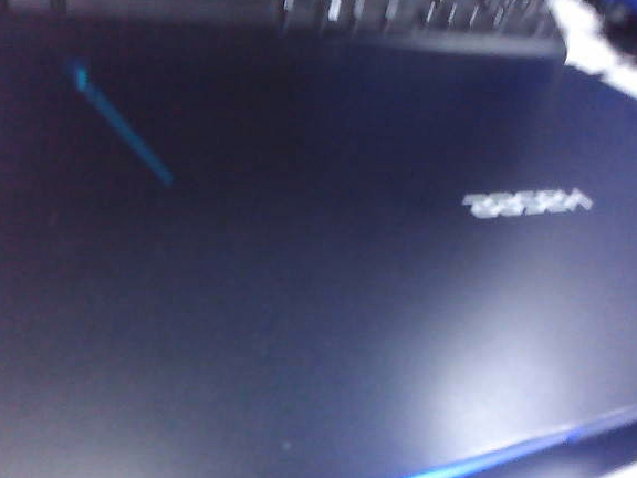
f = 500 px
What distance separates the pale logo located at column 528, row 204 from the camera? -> 24.8 cm
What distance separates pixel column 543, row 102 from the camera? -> 32.3 cm
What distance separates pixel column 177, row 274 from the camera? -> 17.2 cm
